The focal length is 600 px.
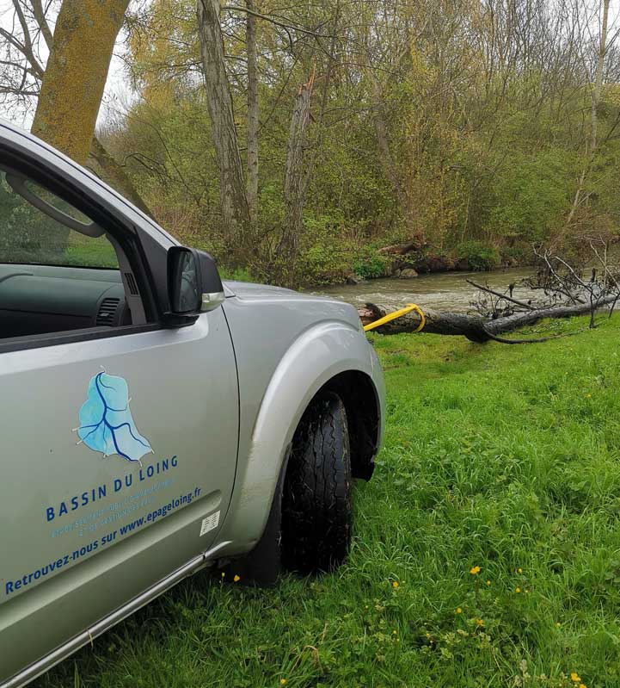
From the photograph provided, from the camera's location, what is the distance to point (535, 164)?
2467cm

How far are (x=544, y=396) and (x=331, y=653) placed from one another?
3.59 meters

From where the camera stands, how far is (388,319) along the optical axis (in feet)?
21.0

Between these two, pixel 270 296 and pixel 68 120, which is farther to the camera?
pixel 68 120

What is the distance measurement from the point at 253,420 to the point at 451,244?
76.2 feet

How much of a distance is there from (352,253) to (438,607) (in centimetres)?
1735

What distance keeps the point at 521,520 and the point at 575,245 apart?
23399mm

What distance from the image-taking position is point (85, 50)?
17.6 ft

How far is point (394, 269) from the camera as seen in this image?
71.7 feet

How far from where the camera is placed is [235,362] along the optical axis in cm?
198

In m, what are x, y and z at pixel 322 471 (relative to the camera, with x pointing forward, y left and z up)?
(2.47, -0.05, -0.53)

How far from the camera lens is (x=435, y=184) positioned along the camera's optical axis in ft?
75.5

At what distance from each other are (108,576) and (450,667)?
122 cm

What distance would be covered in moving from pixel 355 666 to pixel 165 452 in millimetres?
1045

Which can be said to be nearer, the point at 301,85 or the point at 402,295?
the point at 301,85

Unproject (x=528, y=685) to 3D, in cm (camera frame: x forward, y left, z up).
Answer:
(199, -72, -113)

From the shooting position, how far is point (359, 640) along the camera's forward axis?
2.19 m

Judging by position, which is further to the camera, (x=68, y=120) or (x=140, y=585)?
(x=68, y=120)

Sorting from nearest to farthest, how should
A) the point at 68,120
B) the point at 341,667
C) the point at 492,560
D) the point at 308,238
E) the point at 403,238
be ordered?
the point at 341,667
the point at 492,560
the point at 68,120
the point at 308,238
the point at 403,238

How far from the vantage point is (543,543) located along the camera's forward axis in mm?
2752

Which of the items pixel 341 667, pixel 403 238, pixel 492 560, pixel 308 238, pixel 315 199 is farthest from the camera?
pixel 403 238

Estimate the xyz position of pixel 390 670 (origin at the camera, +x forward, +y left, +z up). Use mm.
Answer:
(2062, -278, -1122)

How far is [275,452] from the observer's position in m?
2.14
